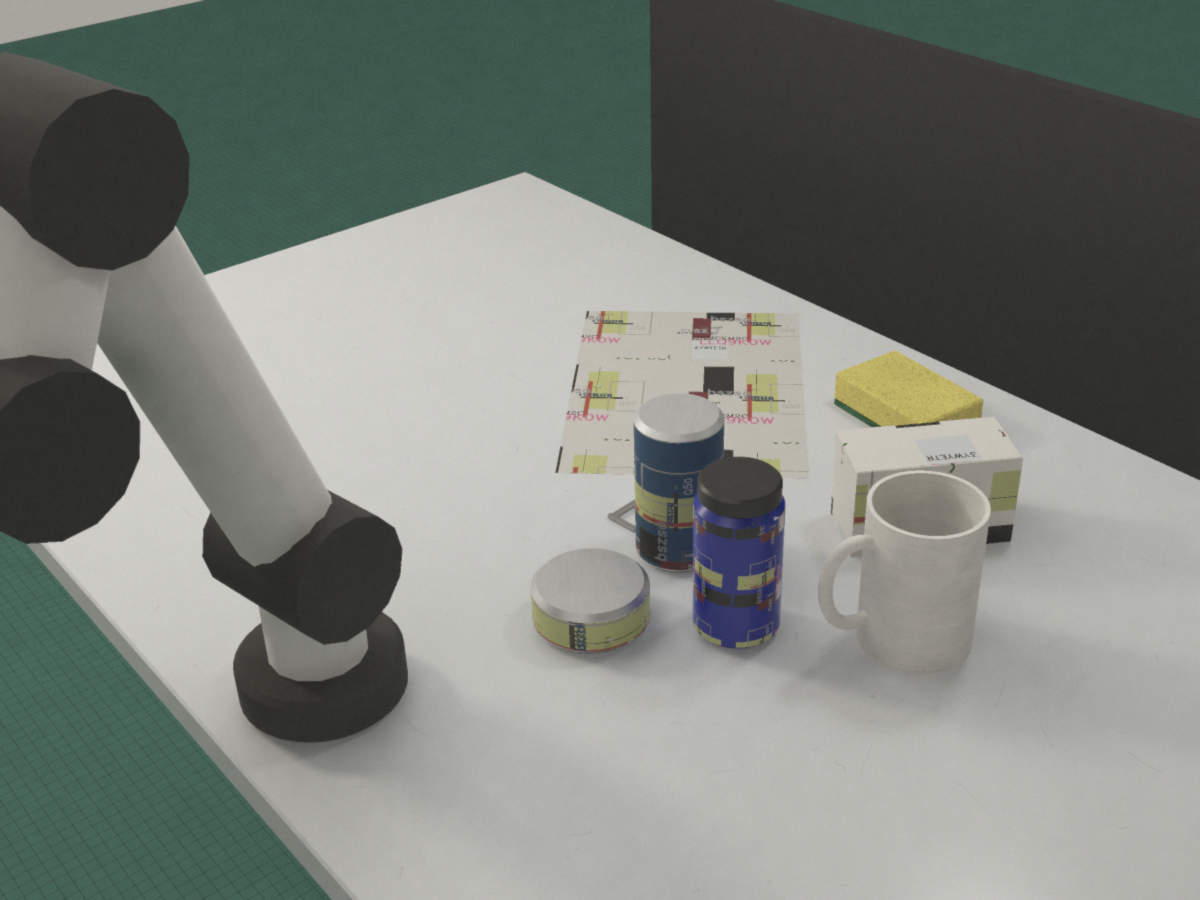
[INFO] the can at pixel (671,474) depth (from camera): 42.1 inches.
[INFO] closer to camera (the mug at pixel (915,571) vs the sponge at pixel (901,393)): The mug.
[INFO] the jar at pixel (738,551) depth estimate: 39.0 inches.
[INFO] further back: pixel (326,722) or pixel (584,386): Pixel (584,386).
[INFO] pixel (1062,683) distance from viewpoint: 39.5 inches.
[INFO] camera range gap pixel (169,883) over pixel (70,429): 47.4 inches.
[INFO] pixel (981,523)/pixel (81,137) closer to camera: Pixel (81,137).
